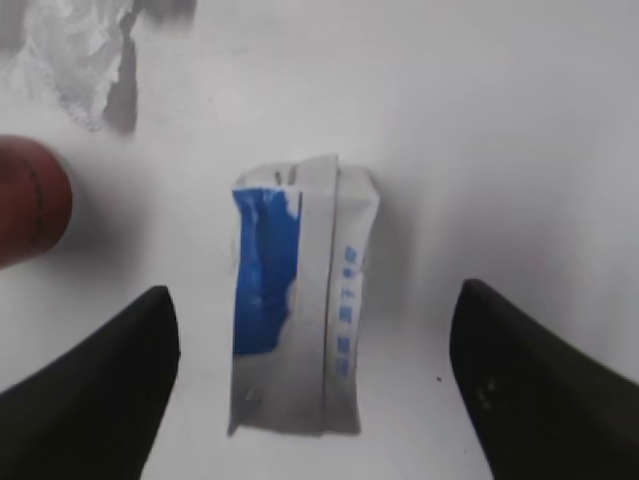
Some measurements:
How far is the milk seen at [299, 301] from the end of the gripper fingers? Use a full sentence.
Distance from the claw tips to the milk seen at [299, 301] is estimated at 0.7 cm.
